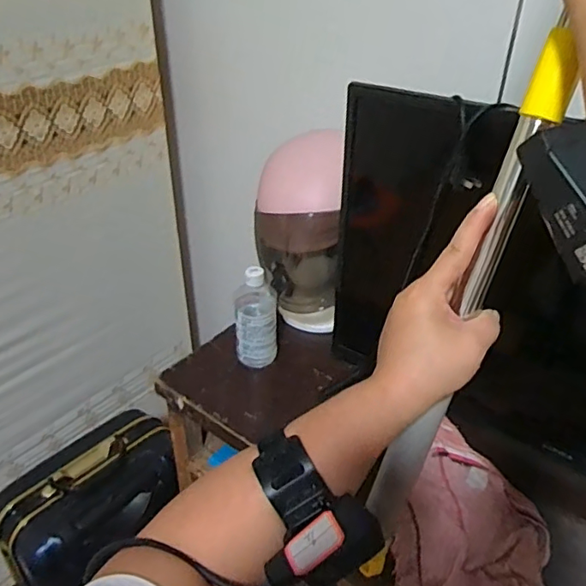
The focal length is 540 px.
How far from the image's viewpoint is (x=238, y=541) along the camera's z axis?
0.334 meters

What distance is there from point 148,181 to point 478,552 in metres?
0.977

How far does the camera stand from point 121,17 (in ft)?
3.375

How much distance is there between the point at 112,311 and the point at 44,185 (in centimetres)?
36.4

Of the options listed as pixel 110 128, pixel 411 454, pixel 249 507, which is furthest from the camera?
pixel 110 128

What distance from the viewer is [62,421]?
4.208 ft

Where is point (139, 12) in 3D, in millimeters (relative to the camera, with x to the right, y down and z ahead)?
(-302, -551, 1056)

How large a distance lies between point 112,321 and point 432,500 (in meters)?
0.879

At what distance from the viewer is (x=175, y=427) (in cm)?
91.0

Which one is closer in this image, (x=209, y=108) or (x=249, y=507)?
(x=249, y=507)

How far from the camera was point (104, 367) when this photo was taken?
132.4cm

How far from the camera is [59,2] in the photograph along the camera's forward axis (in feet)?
3.033

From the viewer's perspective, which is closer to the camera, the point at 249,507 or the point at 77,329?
the point at 249,507

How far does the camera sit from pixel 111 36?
3.371 ft

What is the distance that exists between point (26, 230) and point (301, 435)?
2.896ft

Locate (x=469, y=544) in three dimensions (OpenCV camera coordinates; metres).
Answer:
(0.214, 0.306, 0.654)

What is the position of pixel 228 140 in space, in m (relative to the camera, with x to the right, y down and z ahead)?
(-0.167, -0.395, 1.387)

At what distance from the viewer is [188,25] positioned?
1219mm

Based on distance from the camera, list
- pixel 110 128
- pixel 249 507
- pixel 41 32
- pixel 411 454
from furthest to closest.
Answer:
pixel 110 128
pixel 41 32
pixel 411 454
pixel 249 507

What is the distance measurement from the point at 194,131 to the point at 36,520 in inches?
36.55

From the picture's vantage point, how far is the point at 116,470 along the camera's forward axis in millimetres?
1057

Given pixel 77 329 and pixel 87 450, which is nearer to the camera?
pixel 87 450

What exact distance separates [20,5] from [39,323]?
610mm
